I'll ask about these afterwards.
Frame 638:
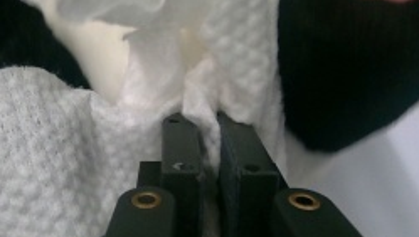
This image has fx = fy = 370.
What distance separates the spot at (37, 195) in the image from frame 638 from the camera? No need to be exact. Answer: 10 cm.
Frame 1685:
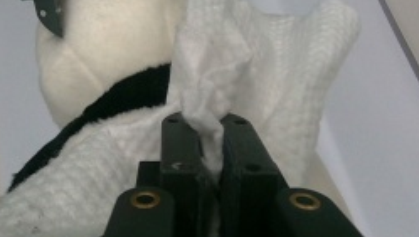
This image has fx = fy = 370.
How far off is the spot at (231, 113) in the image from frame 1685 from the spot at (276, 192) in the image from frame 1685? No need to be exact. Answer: 5 cm.
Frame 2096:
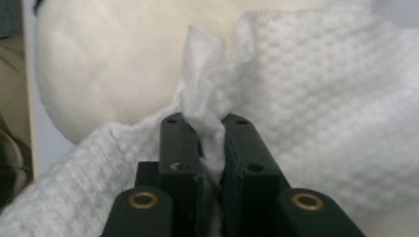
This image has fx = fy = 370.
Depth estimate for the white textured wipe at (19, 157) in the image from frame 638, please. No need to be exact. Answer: 10 cm.
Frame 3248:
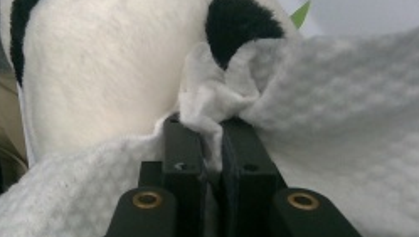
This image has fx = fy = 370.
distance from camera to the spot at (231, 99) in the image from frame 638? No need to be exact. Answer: 10 cm.
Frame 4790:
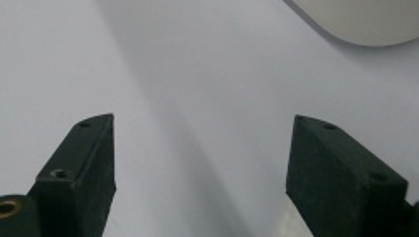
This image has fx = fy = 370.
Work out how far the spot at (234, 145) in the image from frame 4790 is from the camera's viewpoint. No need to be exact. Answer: 17 cm.
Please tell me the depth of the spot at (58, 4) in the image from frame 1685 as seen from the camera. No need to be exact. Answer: 17 cm.
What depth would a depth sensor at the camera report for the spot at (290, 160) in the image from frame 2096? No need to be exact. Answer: 12 cm.
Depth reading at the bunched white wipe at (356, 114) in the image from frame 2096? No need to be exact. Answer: 11 cm.
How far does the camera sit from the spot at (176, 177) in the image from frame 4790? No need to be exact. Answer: 17 cm.
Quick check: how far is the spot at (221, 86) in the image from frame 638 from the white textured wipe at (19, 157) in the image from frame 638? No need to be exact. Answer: 6 cm.
